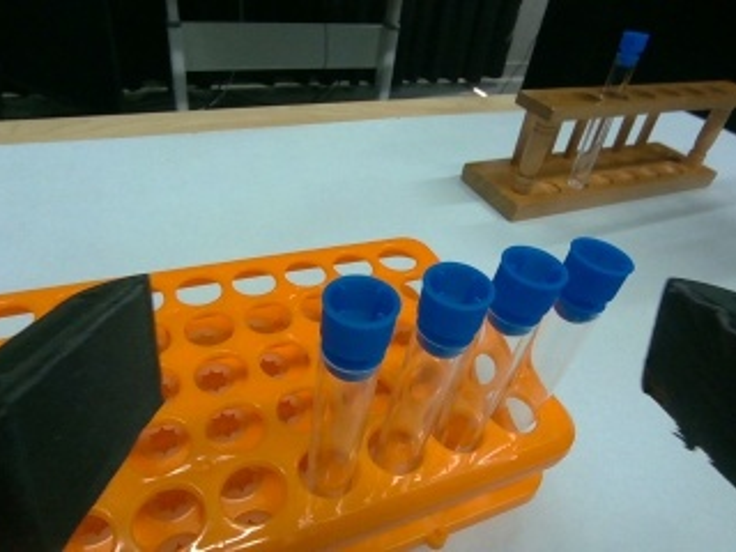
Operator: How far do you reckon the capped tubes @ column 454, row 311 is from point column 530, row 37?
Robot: Roughly 303.4 centimetres.
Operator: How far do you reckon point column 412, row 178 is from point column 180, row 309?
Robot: Roughly 25.9 centimetres.
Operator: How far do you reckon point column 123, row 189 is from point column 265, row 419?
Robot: Roughly 25.1 centimetres.
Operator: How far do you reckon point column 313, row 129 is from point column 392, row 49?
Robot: Roughly 154.2 centimetres.
